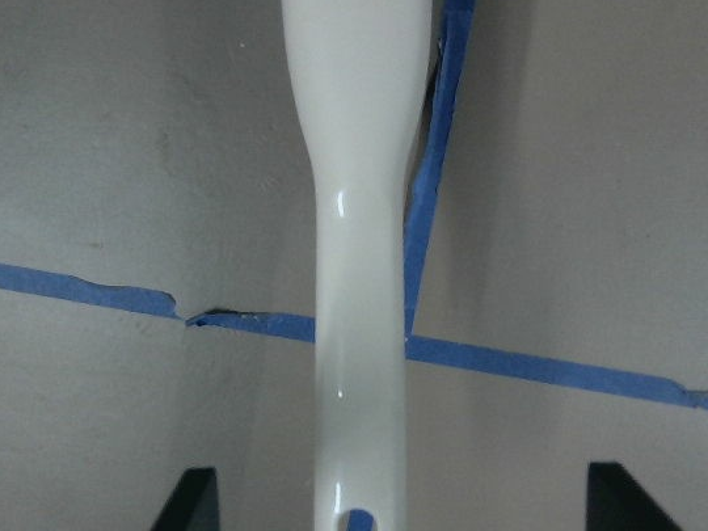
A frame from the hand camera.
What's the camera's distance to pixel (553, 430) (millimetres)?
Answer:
232
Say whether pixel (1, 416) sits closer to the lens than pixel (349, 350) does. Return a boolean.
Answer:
false
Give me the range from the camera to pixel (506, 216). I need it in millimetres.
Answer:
211
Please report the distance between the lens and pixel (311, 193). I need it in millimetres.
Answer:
214
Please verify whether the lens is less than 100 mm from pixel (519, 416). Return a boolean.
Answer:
false
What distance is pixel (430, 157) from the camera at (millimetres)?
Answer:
207
